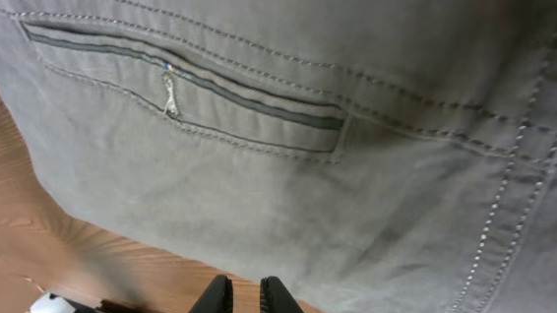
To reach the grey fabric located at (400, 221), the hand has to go right.
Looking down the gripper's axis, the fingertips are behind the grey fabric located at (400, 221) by 1.2 in.
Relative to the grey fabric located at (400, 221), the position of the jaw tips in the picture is lower.
